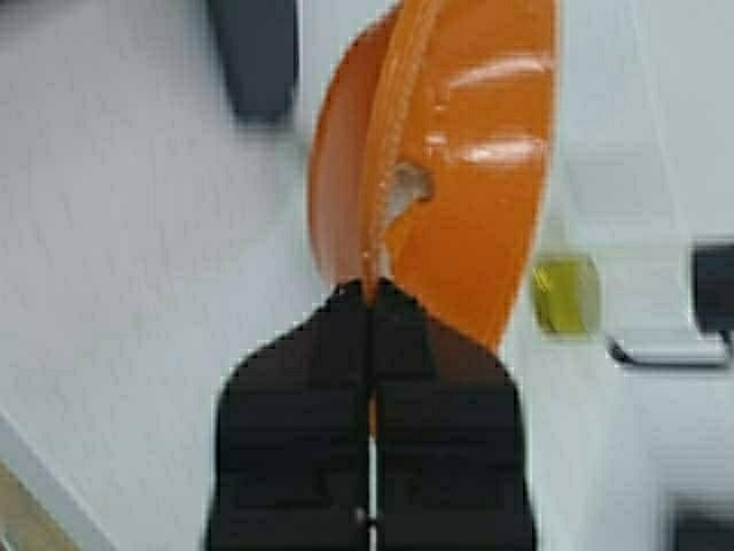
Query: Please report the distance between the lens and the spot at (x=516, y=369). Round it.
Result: 60 centimeters
